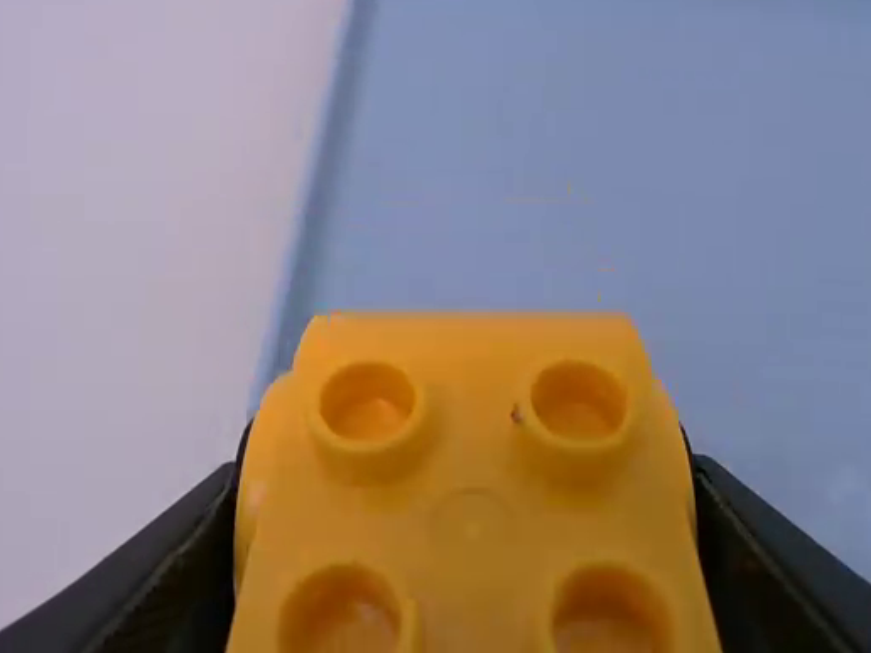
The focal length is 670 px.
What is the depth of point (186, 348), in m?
0.164
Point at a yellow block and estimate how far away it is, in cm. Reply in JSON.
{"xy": [471, 476], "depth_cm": 7.3}
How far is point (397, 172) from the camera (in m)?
0.197
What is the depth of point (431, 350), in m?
0.084
